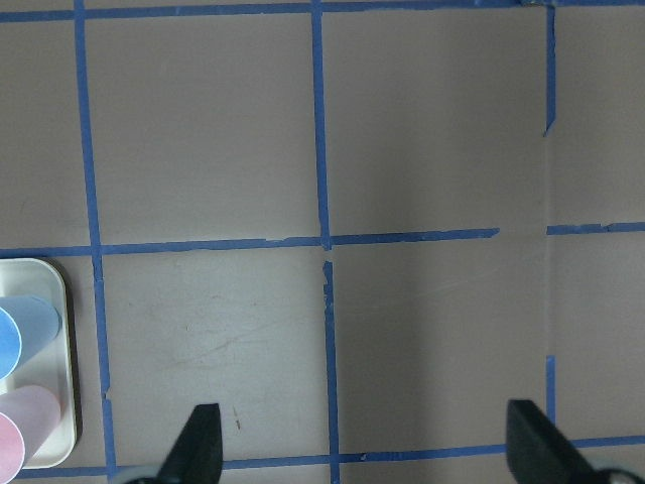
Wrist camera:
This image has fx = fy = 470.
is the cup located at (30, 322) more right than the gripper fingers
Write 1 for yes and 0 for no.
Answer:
0
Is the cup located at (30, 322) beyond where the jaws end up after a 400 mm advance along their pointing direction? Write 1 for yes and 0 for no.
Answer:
0
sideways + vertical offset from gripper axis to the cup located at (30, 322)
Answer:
left: 290 mm and down: 47 mm
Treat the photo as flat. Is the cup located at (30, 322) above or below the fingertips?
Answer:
above
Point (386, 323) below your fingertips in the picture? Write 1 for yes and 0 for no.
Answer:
0
